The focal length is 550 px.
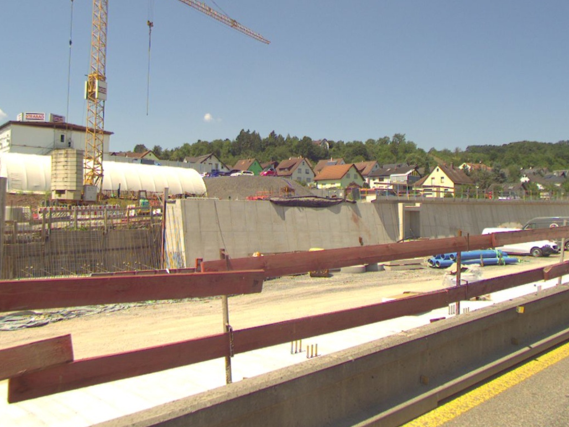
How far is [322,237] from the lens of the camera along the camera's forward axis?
41.7 metres

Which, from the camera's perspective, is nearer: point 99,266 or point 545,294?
point 545,294

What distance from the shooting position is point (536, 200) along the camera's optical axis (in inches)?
2871

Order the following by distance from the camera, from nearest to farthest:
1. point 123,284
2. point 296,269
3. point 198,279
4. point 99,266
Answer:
point 123,284 < point 198,279 < point 296,269 < point 99,266

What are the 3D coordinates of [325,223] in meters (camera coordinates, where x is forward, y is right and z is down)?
(42.26, 3.01, 0.72)

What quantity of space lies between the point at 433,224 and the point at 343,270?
91.3 ft

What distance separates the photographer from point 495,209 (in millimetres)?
65141

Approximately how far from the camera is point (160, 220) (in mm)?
35849

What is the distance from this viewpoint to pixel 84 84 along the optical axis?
45.1 meters

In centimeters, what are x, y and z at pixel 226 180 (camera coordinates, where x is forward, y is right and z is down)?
(7919, -852, -458)

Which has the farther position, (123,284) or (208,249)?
(208,249)

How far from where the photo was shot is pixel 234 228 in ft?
116

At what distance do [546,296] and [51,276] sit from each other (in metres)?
23.0

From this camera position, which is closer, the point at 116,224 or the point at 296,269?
the point at 296,269

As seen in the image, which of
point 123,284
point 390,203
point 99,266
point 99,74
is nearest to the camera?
point 123,284

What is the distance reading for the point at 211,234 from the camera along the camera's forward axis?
112 ft

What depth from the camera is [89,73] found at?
45.1 meters

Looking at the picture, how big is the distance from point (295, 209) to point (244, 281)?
704 inches

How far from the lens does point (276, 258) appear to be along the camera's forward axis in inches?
1411

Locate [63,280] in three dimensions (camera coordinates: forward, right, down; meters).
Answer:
(26.89, -11.15, 3.24)

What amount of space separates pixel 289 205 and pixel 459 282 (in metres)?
25.6

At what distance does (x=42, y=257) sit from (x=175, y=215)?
313 inches

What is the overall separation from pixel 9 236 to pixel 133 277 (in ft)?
24.1
